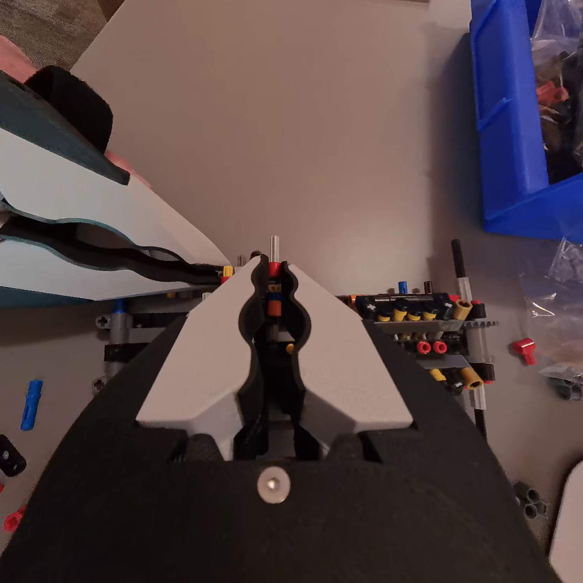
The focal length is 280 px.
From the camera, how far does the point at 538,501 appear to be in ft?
0.511

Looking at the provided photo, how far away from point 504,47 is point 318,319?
0.670 ft

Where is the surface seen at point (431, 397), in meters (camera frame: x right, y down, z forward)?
(0.034, 0.026, 0.071)

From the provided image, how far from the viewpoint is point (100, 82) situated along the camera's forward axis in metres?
0.192

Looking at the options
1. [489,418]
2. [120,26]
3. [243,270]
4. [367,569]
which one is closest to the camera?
[367,569]

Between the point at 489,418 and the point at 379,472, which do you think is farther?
the point at 489,418

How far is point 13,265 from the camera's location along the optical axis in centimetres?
10.7

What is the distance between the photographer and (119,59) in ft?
0.649

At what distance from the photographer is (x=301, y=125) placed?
0.664ft

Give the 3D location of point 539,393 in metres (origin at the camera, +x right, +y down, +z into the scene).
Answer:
(0.147, 0.061, 0.177)

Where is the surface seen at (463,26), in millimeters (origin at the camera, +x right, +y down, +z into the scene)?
(141, -220, 241)

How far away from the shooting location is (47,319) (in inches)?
6.07

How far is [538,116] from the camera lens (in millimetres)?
158

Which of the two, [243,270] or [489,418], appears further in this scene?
[489,418]

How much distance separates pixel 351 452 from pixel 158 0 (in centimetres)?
32.5

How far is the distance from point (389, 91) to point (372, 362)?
22.6 cm

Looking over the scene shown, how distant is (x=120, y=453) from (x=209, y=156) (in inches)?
7.27

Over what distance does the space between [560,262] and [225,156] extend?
0.233 meters

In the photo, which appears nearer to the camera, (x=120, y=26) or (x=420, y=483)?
(x=420, y=483)

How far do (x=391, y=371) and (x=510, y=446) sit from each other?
0.488 feet

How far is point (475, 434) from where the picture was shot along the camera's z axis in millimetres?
64

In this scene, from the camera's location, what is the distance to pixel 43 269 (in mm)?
111

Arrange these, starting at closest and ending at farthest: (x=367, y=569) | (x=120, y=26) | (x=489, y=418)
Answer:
(x=367, y=569)
(x=489, y=418)
(x=120, y=26)
